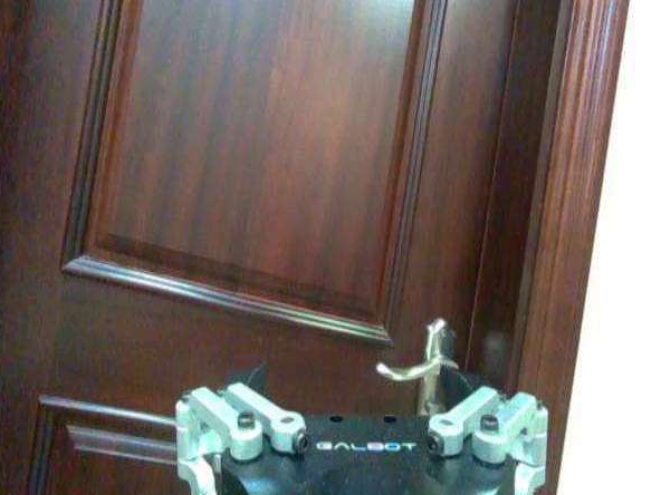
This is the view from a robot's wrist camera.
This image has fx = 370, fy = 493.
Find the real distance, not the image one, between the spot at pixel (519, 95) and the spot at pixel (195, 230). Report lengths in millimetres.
477
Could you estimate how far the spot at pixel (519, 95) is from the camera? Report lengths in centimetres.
52.0
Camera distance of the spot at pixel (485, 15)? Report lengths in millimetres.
544
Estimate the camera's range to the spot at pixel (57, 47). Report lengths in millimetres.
449
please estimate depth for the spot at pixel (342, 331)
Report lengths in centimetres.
51.8
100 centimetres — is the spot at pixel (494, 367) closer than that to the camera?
yep
